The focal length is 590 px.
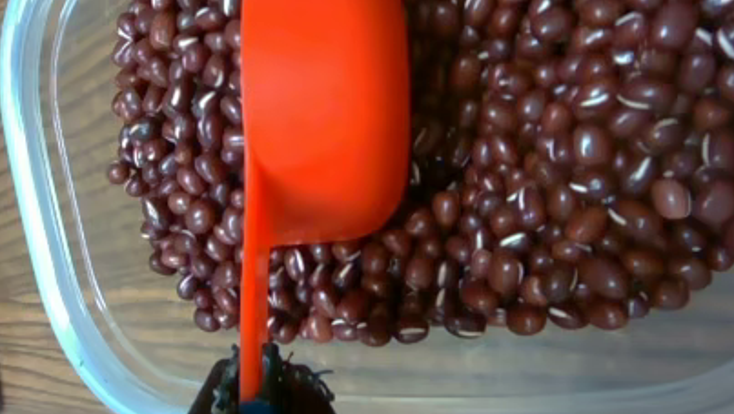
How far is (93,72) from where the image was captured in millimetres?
222

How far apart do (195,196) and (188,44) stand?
0.04 metres

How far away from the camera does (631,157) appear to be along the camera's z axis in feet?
0.35

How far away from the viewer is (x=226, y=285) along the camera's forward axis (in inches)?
5.52

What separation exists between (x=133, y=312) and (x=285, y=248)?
12.5cm

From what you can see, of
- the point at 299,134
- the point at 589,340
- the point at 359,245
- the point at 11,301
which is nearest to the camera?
the point at 299,134

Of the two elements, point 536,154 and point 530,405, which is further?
point 530,405

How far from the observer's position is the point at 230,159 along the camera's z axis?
0.13 metres

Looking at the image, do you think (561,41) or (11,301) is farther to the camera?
(11,301)

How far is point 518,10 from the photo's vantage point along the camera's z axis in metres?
0.12

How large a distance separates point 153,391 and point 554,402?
0.10m

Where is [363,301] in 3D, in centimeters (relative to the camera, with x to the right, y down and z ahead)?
(-0.1, 2.0, 13.0)

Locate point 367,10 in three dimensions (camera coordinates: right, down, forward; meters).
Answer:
(0.000, -0.034, 0.103)

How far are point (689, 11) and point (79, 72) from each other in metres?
0.21

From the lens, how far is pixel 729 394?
144 mm

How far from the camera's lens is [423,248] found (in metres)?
0.13

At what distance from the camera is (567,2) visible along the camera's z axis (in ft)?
0.36

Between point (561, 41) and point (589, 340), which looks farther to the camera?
point (589, 340)

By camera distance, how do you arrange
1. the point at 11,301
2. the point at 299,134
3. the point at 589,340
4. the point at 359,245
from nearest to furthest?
the point at 299,134, the point at 359,245, the point at 589,340, the point at 11,301

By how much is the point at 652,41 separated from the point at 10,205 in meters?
0.27

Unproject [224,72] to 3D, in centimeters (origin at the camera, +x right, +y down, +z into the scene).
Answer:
(-3.2, -3.0, 12.7)

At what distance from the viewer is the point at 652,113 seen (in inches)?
4.10

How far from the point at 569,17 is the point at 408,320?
0.217 ft
